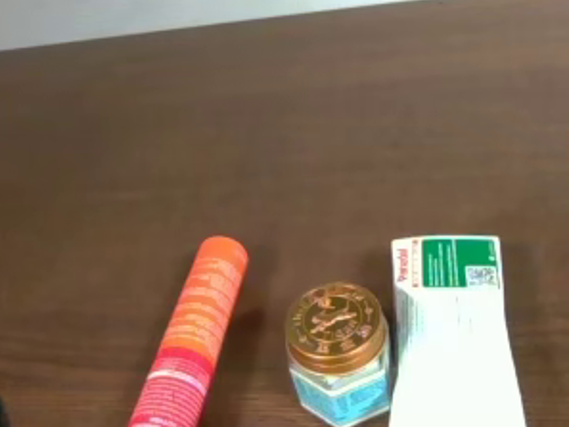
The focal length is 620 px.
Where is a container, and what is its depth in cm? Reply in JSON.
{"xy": [340, 343], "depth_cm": 23.7}
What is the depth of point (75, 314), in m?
0.342
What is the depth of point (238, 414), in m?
0.277
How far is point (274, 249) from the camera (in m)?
0.356
